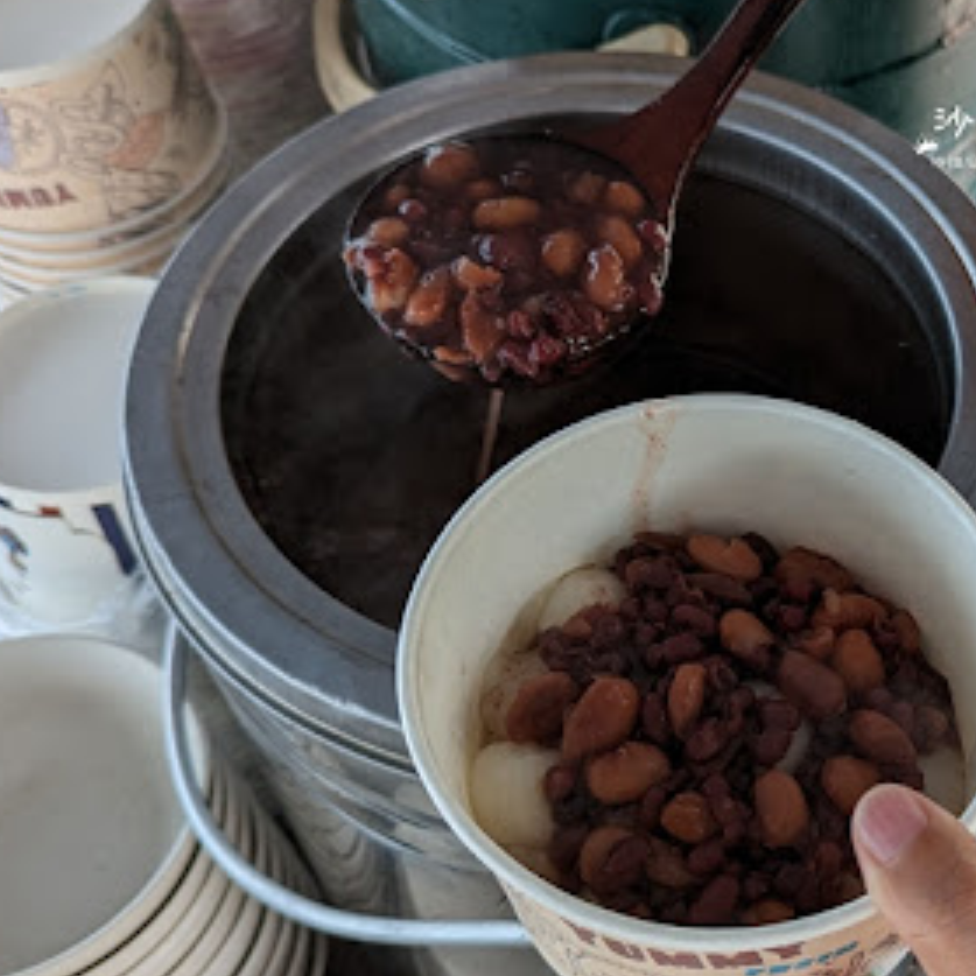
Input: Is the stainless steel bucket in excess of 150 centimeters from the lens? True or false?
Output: False
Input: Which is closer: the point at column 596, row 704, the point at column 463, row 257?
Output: The point at column 596, row 704
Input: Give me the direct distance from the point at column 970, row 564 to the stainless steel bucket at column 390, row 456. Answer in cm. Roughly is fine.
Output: 27 centimeters
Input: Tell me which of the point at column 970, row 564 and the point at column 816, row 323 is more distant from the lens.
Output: The point at column 816, row 323
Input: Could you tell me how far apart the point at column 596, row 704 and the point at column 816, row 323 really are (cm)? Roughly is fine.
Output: 24 centimeters
